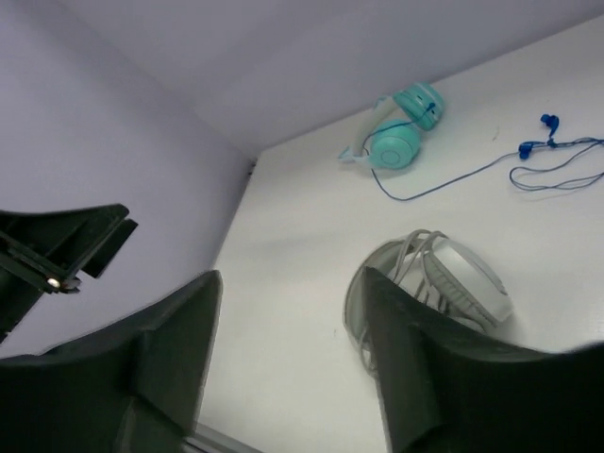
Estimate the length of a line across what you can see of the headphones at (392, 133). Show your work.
True size ≈ 16.7 cm
Edges: (369, 167), (427, 83)
Size in the image = √((427 - 369)² + (167 - 83)²) = 102 px
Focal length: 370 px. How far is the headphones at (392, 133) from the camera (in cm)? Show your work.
Distance = focal length · true size / size in the image = 370 · 16.7 / 102 = 60.6 cm
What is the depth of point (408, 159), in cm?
62.6
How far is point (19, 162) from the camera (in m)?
0.73
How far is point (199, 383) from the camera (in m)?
0.12
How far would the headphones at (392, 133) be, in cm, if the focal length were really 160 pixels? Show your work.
Distance = focal length · true size / size in the image = 160 · 16.7 / 102 = 26.2 cm
